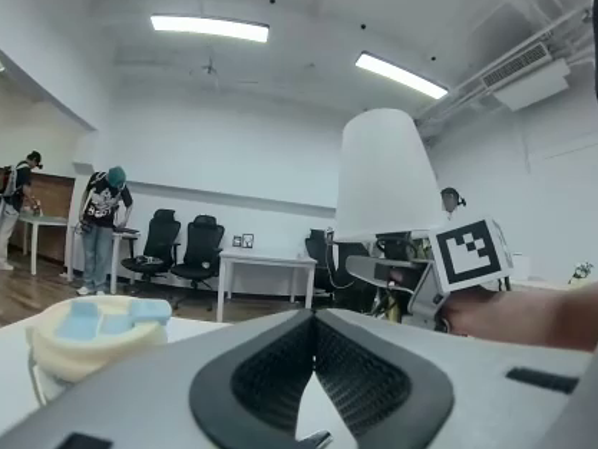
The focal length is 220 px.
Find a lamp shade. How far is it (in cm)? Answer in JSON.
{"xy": [387, 184], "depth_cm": 24.5}
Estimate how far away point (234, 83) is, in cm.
286.0
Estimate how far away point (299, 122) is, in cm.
324.7
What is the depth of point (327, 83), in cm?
295.9
